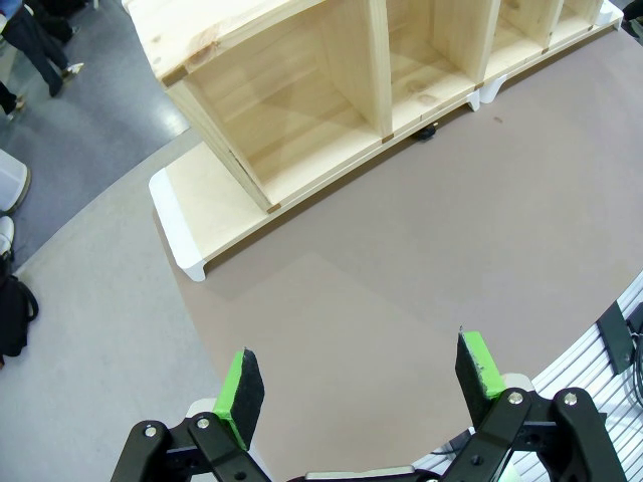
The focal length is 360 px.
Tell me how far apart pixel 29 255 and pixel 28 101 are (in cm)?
150.8

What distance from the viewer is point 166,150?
148.7cm

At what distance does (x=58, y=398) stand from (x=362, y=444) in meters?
1.524

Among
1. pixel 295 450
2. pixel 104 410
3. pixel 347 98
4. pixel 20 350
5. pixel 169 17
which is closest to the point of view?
pixel 169 17

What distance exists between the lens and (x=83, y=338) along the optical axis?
1.291 m

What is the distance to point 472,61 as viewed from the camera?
0.468 meters

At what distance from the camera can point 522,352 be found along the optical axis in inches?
17.24

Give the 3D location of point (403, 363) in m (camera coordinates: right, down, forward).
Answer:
(0.111, 0.158, 0.468)

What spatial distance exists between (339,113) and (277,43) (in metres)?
0.141

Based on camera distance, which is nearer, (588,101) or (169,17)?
(169,17)

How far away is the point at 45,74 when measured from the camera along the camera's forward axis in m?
1.773

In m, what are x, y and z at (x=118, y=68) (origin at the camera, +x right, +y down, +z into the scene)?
(-1.297, -1.134, 1.874)

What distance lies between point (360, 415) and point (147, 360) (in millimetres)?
1048

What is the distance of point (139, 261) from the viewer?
134.0 cm

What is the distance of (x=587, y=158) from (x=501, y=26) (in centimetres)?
28.6

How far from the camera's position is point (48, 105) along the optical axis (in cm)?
195.5

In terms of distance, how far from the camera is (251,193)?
0.442 meters

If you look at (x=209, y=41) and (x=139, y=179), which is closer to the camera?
(x=209, y=41)

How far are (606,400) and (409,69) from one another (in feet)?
2.288

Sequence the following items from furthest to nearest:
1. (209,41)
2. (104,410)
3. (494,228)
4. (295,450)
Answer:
(104,410) → (494,228) → (295,450) → (209,41)

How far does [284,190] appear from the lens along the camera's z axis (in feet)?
1.627

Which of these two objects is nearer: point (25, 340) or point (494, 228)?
point (494, 228)

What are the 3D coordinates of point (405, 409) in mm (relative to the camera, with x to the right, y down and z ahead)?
(113, 219, 448)
